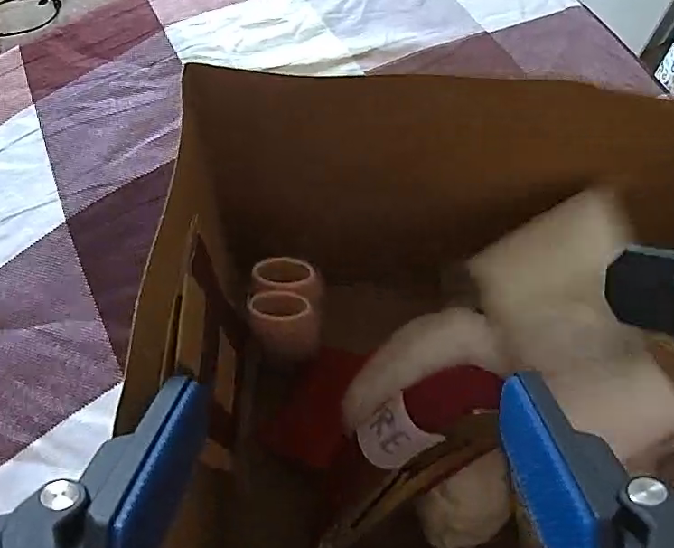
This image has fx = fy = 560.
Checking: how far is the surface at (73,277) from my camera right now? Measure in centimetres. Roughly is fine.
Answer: About 29 cm.
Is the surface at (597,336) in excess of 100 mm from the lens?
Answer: Yes.
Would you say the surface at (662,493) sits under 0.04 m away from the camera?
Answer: No.
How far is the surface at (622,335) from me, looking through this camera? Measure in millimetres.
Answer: About 168 mm.
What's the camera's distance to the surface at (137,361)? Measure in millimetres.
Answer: About 115 mm.
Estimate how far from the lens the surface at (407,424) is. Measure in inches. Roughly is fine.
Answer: About 7 in.
